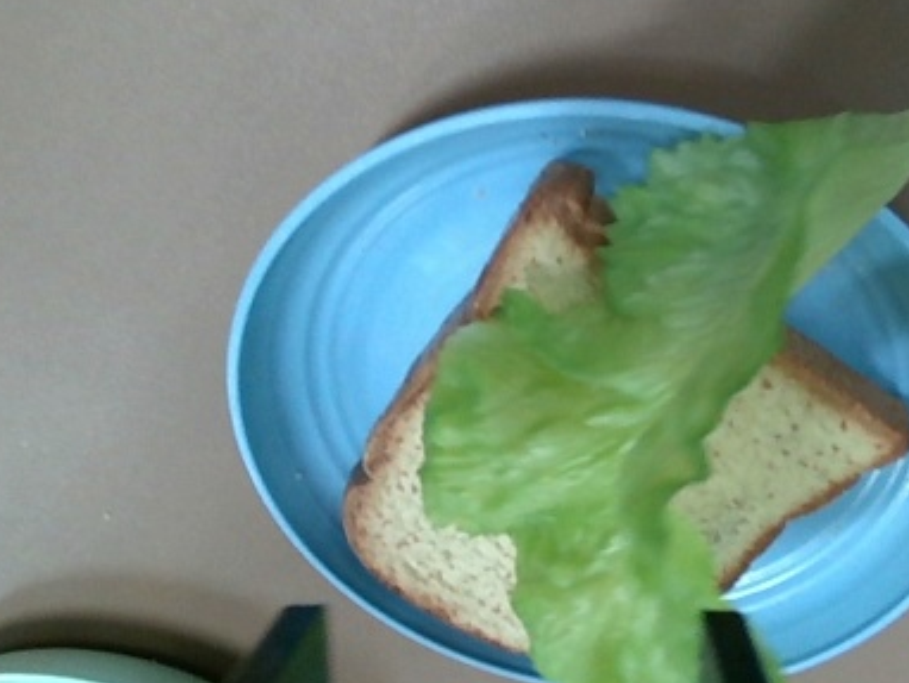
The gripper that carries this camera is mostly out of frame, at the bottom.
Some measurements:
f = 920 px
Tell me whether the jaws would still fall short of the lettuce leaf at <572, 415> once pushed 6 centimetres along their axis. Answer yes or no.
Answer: No.
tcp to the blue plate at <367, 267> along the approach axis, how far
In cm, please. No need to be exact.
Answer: 8 centimetres.
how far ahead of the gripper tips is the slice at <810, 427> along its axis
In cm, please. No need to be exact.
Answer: 7 centimetres.
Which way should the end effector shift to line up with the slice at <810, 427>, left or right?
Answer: Right.
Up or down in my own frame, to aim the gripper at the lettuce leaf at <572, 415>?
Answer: Up.
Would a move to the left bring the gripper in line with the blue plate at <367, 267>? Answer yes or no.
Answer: Yes.
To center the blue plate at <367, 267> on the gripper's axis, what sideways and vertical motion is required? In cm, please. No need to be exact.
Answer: Left by 4 centimetres, up by 6 centimetres.
